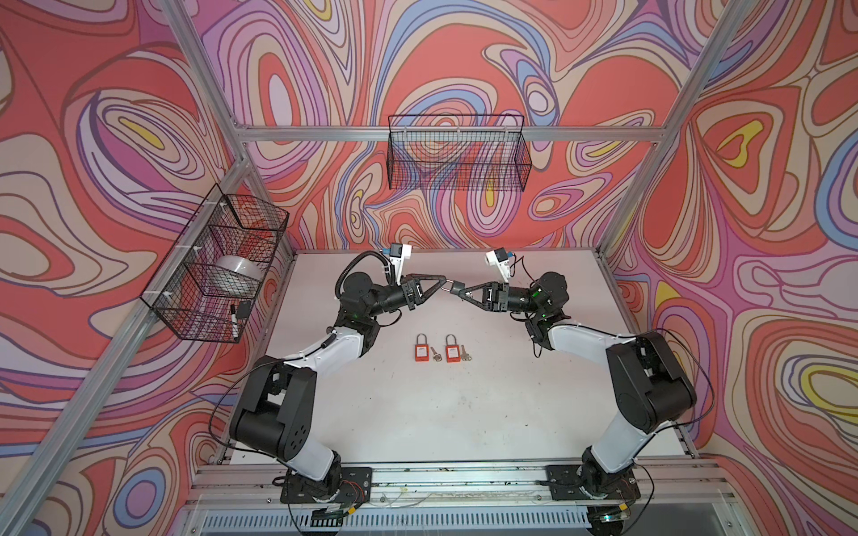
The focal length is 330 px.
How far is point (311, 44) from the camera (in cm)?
78.9
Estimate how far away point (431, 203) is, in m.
1.14
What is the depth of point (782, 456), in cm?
63.1
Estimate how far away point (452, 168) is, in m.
1.04
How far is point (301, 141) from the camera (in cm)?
96.1
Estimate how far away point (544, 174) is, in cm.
106.0
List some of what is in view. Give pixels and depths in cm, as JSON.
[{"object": "white tape roll", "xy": [234, 265], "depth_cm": 75.3}]
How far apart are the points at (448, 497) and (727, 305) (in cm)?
76.8
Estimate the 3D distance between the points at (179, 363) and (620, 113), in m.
1.28
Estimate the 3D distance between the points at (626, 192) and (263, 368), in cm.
116.9
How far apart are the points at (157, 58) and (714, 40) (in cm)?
123.7
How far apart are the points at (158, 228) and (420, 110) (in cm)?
68.5
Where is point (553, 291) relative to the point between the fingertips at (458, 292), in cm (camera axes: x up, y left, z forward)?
0.6, -18.7, -8.3
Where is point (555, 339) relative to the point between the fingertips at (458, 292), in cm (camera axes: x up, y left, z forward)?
-9.4, -19.3, -7.9
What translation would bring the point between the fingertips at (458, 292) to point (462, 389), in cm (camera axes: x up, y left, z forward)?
-27.2, -2.3, 14.7
